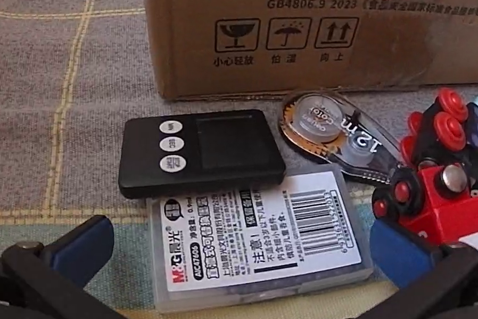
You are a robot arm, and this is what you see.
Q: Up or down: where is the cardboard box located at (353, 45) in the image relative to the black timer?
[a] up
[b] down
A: a
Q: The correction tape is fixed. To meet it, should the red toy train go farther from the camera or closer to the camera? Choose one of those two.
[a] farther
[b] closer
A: a
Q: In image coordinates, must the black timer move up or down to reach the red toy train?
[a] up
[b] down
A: b
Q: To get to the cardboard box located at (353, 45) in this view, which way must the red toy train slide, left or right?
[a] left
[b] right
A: a
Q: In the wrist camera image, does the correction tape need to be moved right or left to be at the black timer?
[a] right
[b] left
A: b
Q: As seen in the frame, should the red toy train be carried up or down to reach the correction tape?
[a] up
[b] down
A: a
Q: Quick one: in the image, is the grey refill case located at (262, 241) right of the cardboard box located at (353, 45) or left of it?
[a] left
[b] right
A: a
